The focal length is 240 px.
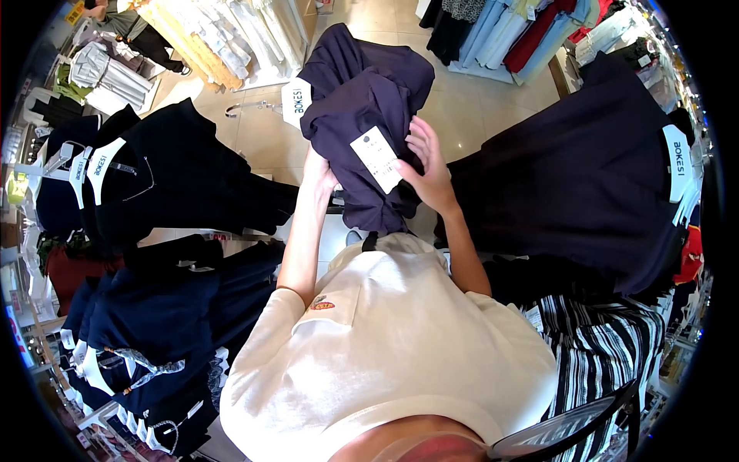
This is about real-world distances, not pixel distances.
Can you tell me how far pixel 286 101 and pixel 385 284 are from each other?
13.44 inches

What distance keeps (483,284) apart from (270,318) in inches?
14.26

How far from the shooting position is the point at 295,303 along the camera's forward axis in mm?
360

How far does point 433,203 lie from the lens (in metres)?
0.338

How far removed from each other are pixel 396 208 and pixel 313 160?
185mm

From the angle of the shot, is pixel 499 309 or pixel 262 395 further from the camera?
pixel 499 309

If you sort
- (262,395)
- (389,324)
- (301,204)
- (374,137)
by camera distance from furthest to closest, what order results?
(301,204)
(374,137)
(389,324)
(262,395)

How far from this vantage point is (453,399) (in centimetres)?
14.9

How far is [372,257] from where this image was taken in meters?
0.420

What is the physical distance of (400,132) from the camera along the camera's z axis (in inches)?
13.81

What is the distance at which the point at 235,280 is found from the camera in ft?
2.515

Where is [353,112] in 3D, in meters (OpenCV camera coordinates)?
(-0.006, -0.140, 0.296)

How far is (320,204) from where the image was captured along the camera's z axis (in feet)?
1.251

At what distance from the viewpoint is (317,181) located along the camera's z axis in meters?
0.361

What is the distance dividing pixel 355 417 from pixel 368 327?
126 millimetres

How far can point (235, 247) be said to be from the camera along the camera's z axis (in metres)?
1.462

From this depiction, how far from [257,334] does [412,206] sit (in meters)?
0.378

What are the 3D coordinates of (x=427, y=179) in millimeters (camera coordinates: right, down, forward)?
(101, -54, 329)

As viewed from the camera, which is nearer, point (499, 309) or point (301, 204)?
point (499, 309)

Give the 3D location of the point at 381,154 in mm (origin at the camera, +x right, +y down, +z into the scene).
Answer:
(35, -91, 334)

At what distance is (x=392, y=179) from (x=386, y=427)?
317 millimetres

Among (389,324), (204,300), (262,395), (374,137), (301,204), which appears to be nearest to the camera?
(262,395)
